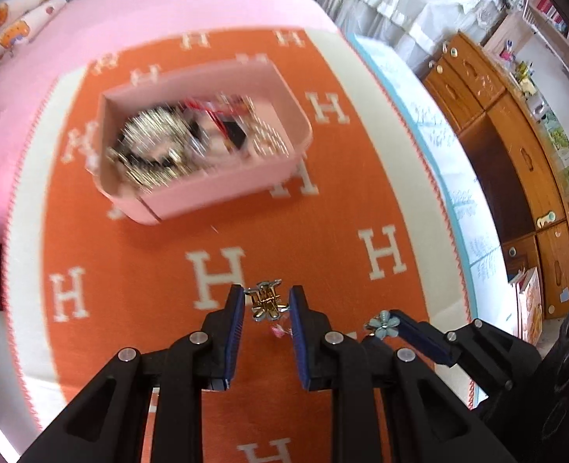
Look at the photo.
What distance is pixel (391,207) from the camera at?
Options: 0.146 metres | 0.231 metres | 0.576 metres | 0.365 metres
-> 0.231 metres
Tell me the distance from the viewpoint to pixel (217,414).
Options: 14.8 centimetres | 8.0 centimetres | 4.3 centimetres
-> 14.8 centimetres
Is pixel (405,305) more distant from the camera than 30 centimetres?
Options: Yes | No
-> No
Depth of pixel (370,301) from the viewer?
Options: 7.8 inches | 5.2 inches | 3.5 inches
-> 7.8 inches
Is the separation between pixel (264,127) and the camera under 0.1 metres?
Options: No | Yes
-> No
